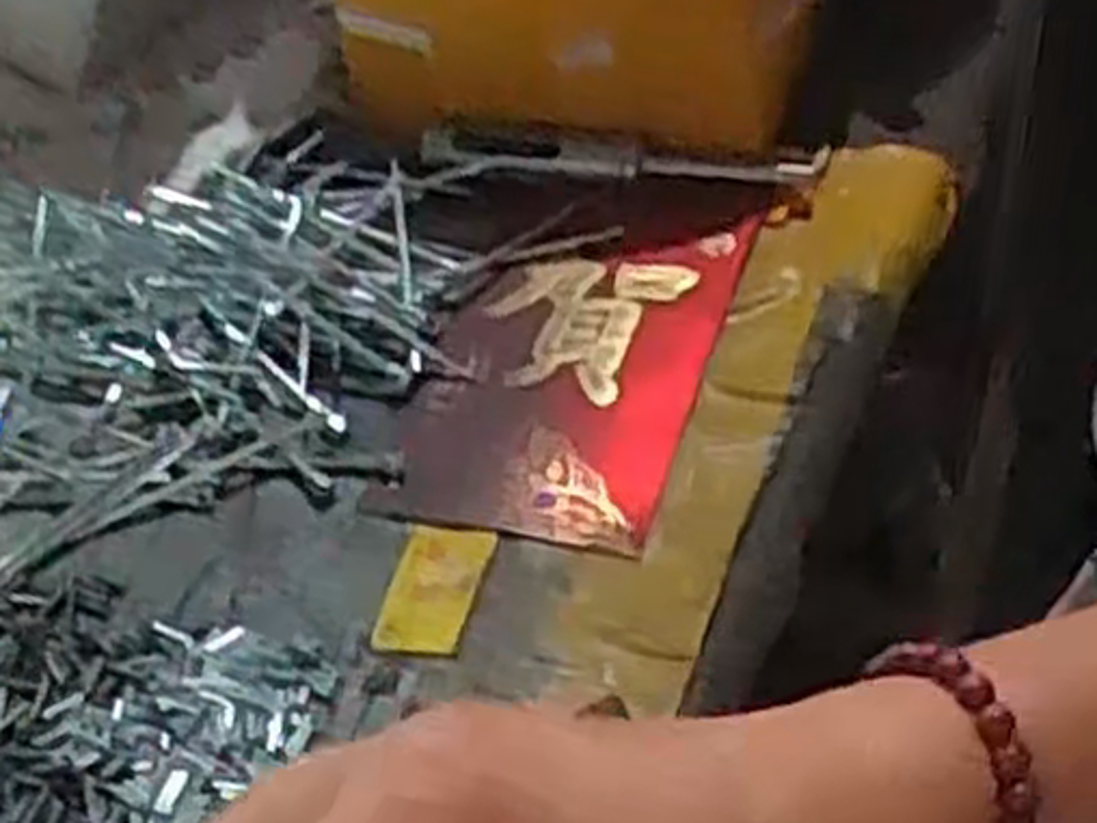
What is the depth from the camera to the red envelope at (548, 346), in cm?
50.2
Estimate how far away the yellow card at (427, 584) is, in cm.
44.1
